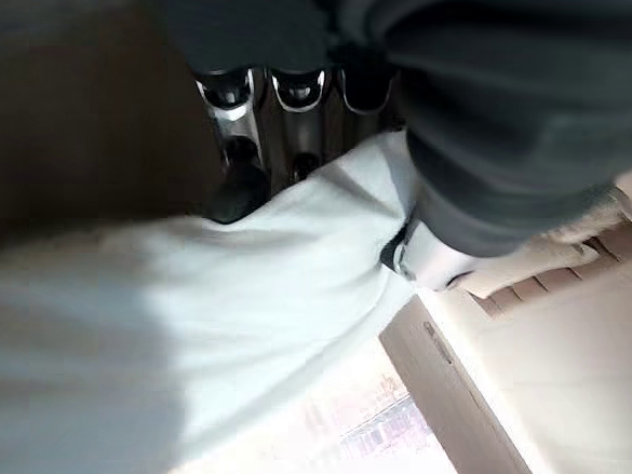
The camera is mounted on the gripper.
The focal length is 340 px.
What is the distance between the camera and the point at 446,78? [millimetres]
Roughly 69 millimetres

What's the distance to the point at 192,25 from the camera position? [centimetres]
Roughly 7.9 centimetres

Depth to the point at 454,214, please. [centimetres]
Roughly 9.9 centimetres

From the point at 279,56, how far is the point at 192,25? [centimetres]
Roughly 2.0 centimetres

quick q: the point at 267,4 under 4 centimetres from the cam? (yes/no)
No

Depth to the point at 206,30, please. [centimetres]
Roughly 8.0 centimetres

